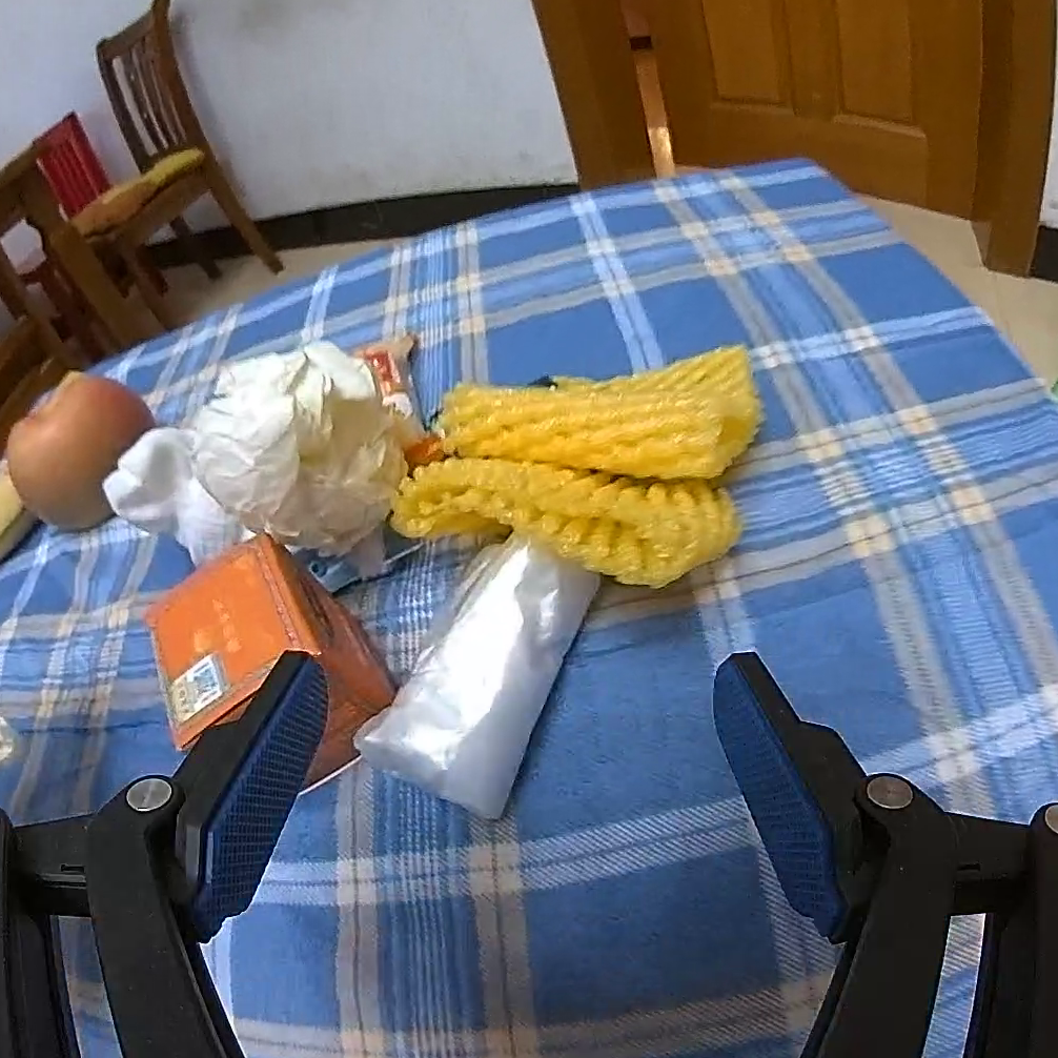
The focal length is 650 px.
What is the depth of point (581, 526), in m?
0.146
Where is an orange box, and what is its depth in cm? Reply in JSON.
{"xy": [245, 608], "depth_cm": 14.1}
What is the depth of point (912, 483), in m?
0.174
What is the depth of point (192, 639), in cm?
13.9
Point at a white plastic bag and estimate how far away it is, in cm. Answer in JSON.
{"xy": [455, 732], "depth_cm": 13.7}
